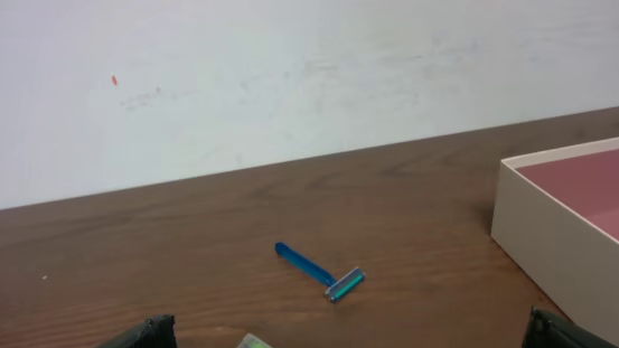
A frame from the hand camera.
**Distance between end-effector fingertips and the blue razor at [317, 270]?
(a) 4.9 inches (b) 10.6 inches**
b

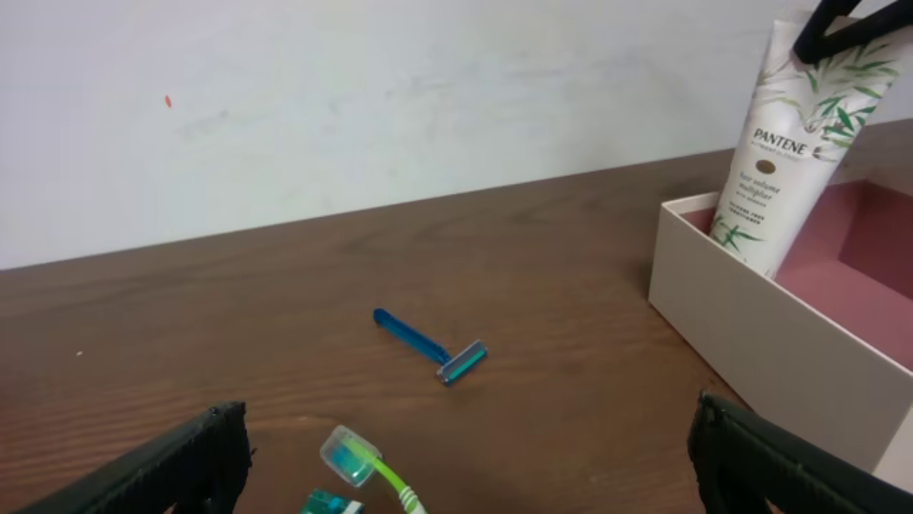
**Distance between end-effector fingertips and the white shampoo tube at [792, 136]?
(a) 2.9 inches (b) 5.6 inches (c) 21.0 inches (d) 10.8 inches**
d

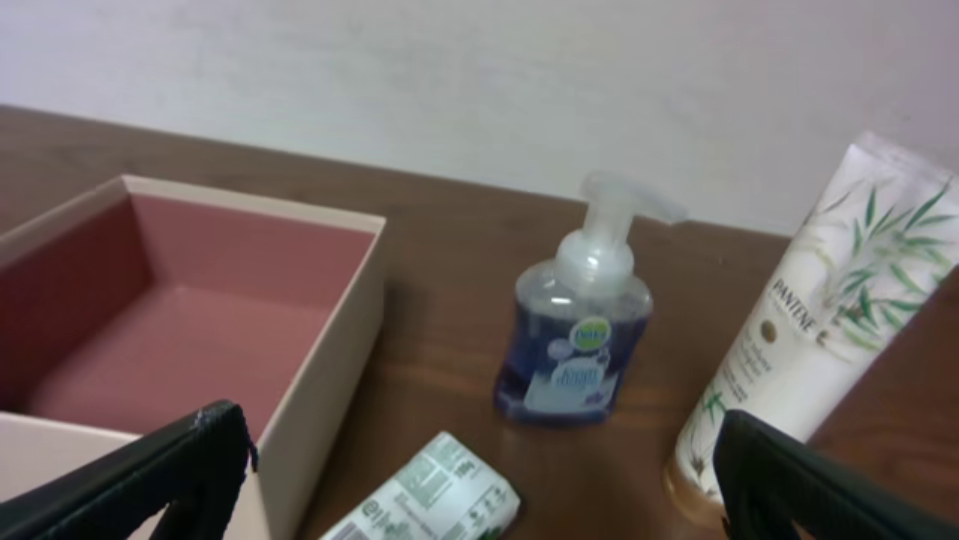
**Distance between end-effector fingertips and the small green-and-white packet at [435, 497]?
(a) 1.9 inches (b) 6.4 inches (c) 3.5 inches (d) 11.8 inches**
b

